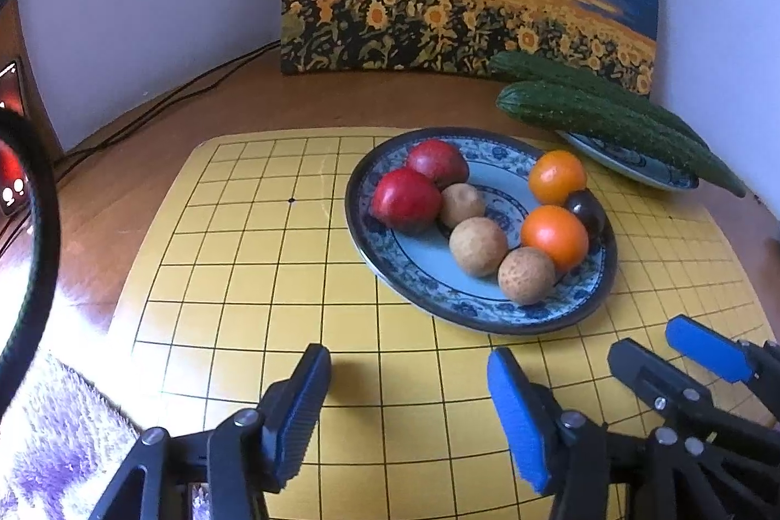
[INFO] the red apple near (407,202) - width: 0.03 metres.
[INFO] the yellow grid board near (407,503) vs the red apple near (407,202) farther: The red apple.
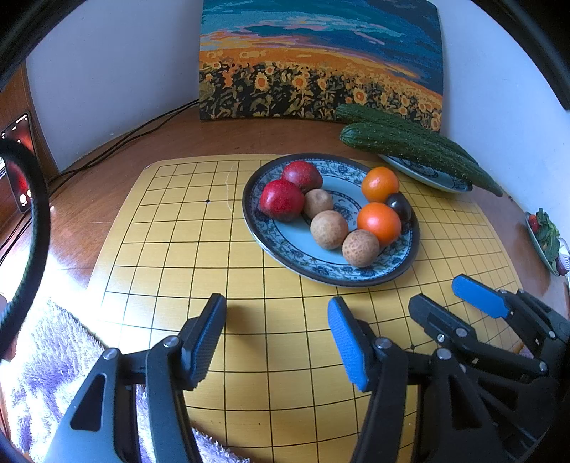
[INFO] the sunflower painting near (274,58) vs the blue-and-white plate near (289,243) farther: The sunflower painting.
